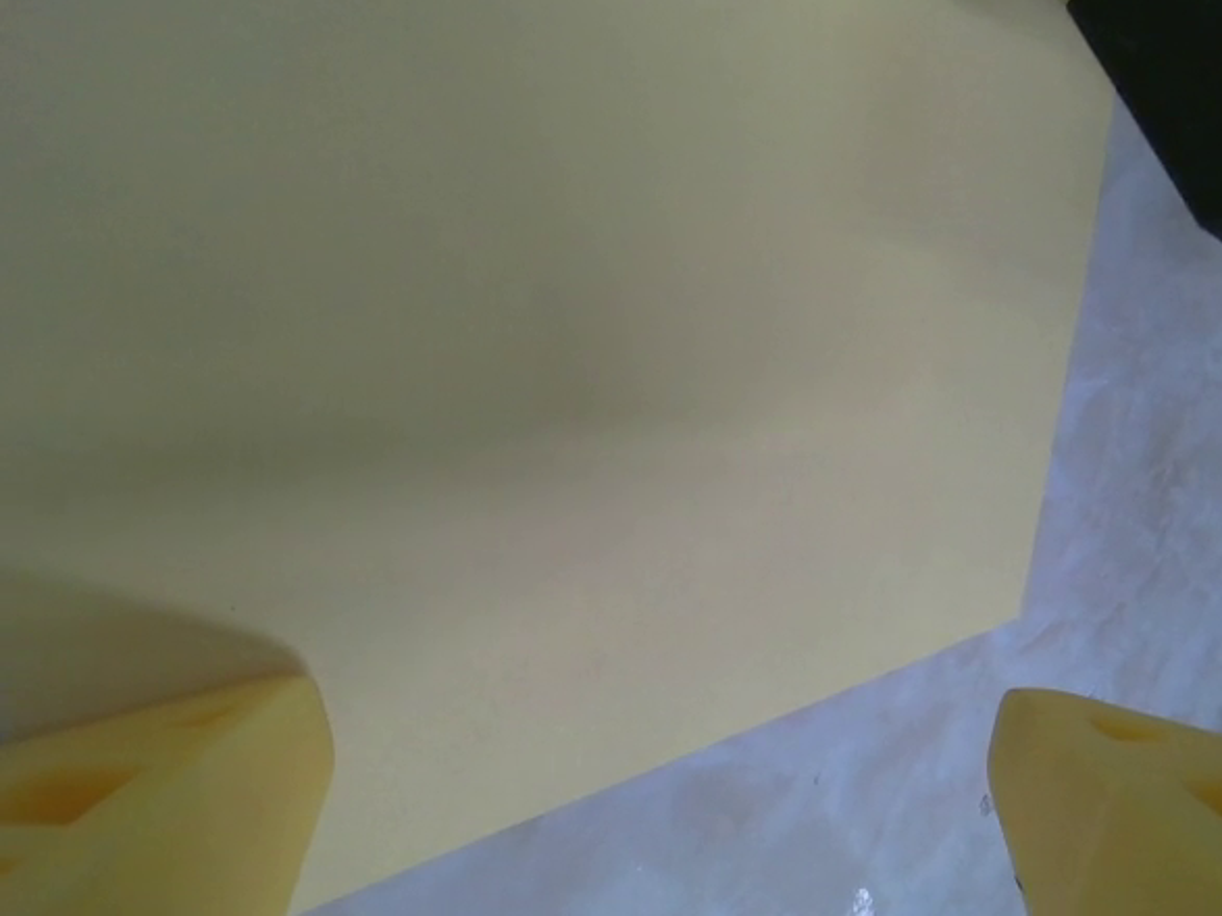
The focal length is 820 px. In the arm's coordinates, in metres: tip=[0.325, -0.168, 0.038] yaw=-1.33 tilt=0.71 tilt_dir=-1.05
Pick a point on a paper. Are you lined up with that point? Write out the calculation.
Paper: pixel (542, 292)
Going straight down, the gripper lands at: (546, 637)
Gap right in the picture ≈ 0.001 m
Gap up in the picture ≈ 0.046 m
Picture right, in the arm's axes = (cos(yaw), sin(yaw)) = (cos(-1.33), sin(-1.33)) = (0.238, -0.971)
Picture up, in the arm's axes = (-sin(yaw), cos(yaw)) = (0.971, 0.238)
Move = gap right · picture right + gap up · picture up = 0.001 · (0.238, -0.971) + 0.046 · (0.971, 0.238) = (0.045, 0.010) m
New position = tip + move = (0.325, -0.168) + (0.045, 0.010) = (0.370, -0.158) m
Distance to move = √(0.045² + 0.010²) = 0.046 m
Lined up (within 0.02 m)? 0.046 ≥ 0.02, so no
